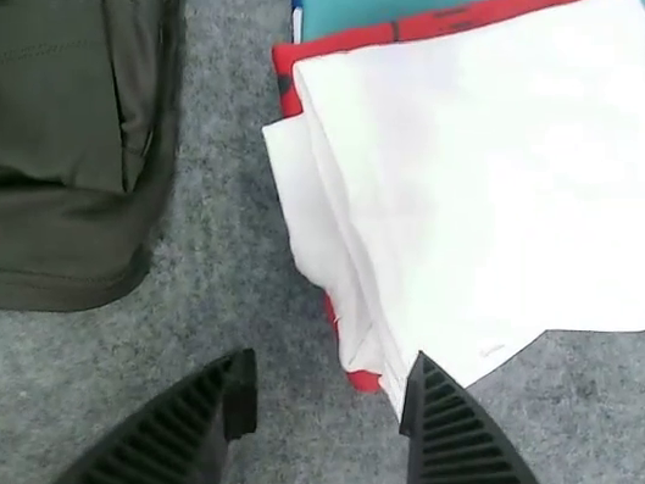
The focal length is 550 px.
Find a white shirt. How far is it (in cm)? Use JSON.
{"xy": [477, 167], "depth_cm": 21.4}
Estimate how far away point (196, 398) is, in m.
0.114
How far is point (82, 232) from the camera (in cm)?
22.3
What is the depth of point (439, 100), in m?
0.215
